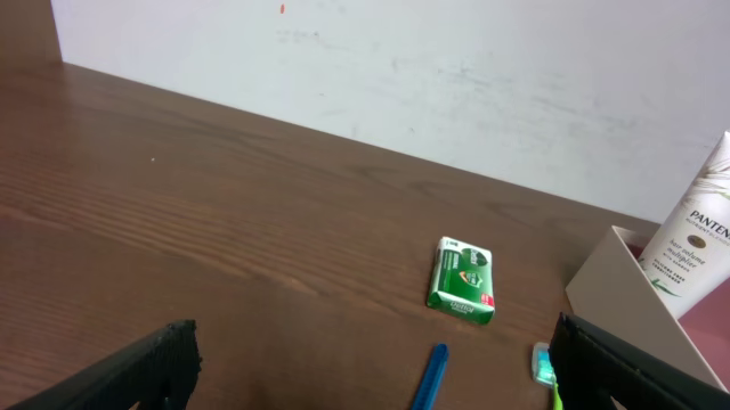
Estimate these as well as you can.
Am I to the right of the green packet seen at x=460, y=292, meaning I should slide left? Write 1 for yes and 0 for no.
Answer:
0
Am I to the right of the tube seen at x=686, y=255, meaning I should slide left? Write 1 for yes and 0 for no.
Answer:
0
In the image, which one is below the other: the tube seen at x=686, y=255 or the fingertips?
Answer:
the fingertips
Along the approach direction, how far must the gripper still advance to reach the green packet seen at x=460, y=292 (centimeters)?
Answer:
19.3 cm
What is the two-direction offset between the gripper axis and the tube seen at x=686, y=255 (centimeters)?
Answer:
right 25.6 cm and down 9.3 cm
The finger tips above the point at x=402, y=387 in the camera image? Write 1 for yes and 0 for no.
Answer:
1
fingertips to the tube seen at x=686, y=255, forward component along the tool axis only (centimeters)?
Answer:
17.6 cm
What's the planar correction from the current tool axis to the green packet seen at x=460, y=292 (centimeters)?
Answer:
right 8.3 cm and down 14.3 cm
